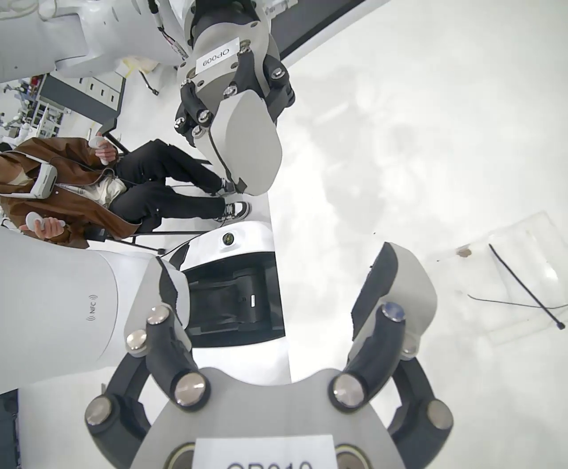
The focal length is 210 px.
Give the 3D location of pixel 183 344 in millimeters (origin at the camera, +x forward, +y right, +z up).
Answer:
(74, -30, -36)

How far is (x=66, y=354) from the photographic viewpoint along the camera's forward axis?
0.291 m

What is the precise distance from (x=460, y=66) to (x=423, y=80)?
47 millimetres

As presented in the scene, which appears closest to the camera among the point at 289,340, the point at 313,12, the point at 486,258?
the point at 486,258

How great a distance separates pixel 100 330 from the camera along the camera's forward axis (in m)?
0.331

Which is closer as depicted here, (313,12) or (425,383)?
(425,383)

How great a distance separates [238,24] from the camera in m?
0.148

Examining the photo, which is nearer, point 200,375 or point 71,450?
point 200,375

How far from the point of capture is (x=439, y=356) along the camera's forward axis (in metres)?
0.226

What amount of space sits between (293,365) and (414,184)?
30.6 cm

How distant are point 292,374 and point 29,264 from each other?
0.393 meters

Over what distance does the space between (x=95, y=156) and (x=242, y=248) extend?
3.272 ft

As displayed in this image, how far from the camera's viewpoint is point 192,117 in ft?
0.504

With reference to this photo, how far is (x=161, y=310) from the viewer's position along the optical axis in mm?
78

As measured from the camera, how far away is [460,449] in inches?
7.82

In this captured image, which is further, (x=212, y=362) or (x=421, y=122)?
(x=212, y=362)

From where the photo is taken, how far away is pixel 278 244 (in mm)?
369

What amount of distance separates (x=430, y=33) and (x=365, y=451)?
1.525 ft

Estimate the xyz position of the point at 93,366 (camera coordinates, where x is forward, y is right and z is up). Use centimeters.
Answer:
(33.5, -28.3, -20.2)

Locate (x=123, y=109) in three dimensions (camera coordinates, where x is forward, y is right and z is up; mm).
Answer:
(2521, -1822, 1592)

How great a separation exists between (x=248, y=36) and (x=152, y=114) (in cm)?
249.7

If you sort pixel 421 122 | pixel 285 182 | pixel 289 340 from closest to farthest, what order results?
pixel 421 122
pixel 289 340
pixel 285 182

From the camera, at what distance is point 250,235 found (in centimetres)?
70.7
